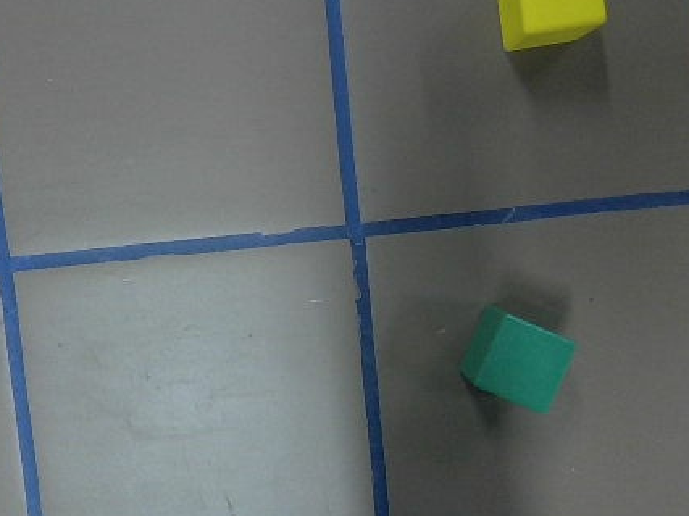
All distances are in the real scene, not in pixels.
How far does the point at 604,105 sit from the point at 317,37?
19.5 centimetres

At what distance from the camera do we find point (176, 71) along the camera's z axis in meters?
0.49

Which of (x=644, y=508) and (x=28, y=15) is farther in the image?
(x=644, y=508)

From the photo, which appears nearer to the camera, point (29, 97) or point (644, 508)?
point (29, 97)

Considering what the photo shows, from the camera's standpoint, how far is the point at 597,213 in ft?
1.69

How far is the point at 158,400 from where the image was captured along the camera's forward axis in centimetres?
50.4

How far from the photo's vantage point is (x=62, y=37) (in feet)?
1.59

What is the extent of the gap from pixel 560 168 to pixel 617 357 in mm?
134

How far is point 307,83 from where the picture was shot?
49.7 cm

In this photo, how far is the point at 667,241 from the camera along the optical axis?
0.52m

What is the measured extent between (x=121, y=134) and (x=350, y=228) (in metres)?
0.17

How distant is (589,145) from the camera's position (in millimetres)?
512

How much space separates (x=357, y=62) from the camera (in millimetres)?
498

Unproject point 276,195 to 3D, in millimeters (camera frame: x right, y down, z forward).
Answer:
(-46, -42, 500)

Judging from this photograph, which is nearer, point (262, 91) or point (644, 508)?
point (262, 91)

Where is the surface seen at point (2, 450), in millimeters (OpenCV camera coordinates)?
(-236, 133, 499)

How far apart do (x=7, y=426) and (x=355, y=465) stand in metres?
0.24

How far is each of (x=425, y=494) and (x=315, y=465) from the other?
79 mm

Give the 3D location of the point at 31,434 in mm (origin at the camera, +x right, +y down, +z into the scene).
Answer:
(-215, 122, 500)

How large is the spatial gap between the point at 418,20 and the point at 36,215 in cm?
28.5

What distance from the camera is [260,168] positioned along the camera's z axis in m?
0.50
